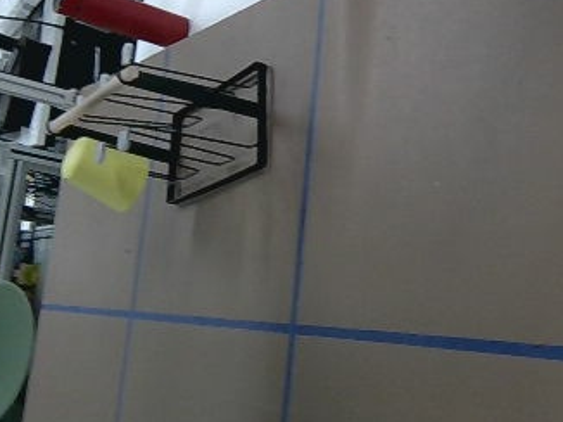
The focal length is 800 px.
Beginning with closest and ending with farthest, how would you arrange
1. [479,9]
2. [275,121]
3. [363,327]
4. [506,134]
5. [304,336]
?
1. [506,134]
2. [479,9]
3. [363,327]
4. [304,336]
5. [275,121]

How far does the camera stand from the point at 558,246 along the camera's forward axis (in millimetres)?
568

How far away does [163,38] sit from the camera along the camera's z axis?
55.45 inches

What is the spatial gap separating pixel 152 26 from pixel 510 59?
887mm

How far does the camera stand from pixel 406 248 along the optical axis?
0.704 metres

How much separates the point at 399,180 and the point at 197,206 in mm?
395

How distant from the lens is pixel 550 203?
58.0 cm

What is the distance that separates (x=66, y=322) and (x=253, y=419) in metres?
0.626

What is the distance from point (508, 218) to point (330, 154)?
25.4cm

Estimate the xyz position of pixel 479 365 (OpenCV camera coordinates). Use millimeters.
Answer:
(152, 118, 613)

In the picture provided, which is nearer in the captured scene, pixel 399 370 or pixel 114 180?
pixel 399 370

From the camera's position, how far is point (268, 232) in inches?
35.43

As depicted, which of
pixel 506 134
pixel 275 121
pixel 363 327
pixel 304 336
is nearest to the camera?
pixel 506 134

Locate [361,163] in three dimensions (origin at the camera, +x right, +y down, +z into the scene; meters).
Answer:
(0.079, -0.047, 0.776)

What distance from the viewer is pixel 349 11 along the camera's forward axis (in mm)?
838

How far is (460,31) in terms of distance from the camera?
2.263 ft

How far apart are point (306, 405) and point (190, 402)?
239 mm

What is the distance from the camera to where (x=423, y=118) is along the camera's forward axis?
711 mm

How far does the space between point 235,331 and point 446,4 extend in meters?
0.437

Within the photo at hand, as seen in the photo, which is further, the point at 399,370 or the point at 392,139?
the point at 392,139

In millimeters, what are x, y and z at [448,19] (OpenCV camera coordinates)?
(151, -173, 705)

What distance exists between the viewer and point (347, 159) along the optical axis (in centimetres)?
79.5

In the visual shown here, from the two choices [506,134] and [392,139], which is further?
[392,139]
